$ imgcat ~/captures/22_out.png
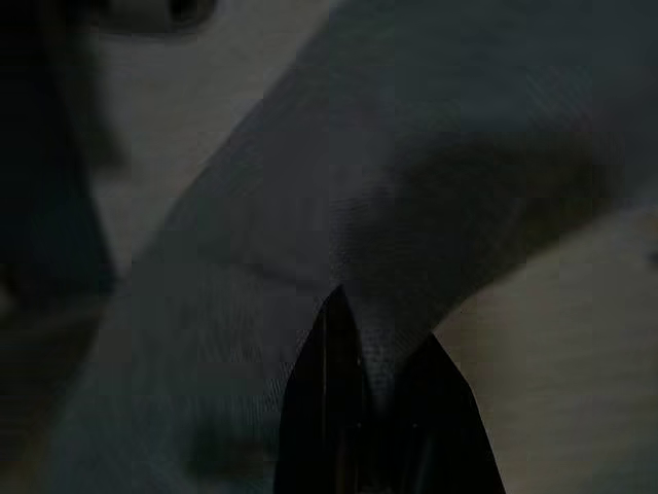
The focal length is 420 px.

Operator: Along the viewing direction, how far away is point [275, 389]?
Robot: 9.7 cm
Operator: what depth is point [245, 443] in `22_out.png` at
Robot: 9.5 cm
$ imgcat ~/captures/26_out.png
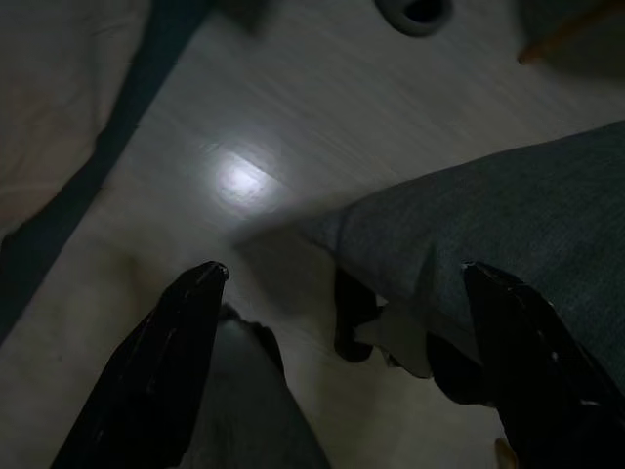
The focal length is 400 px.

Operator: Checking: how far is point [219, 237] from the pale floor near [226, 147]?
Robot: 14.1 cm
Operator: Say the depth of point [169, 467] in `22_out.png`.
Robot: 10.3 cm
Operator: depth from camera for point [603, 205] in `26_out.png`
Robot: 14.4 cm
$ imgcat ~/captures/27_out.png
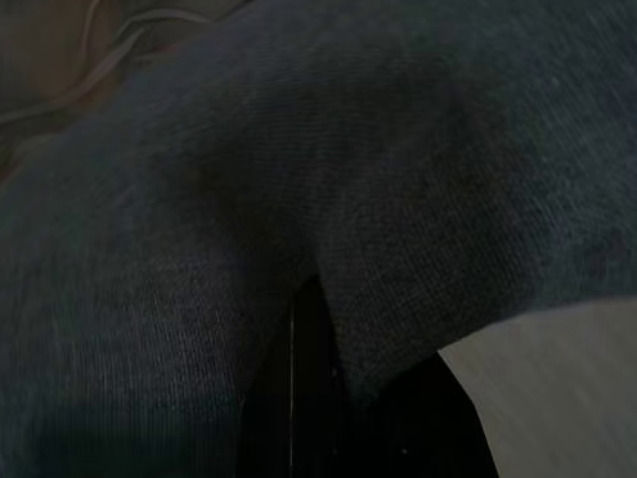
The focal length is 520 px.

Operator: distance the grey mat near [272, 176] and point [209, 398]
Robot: 4.6 cm
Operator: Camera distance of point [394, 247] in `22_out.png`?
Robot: 9.0 cm
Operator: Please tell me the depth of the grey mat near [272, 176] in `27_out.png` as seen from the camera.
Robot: 11.0 cm
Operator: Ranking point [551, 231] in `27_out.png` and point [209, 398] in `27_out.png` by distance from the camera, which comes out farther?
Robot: point [209, 398] in `27_out.png`
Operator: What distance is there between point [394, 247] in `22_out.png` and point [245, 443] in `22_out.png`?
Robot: 5.6 cm
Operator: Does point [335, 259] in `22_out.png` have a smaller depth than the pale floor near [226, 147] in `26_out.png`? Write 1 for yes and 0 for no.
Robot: 1
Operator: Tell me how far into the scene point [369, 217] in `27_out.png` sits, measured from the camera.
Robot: 8.1 cm
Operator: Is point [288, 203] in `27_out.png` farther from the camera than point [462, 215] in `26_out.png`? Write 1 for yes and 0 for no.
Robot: 0
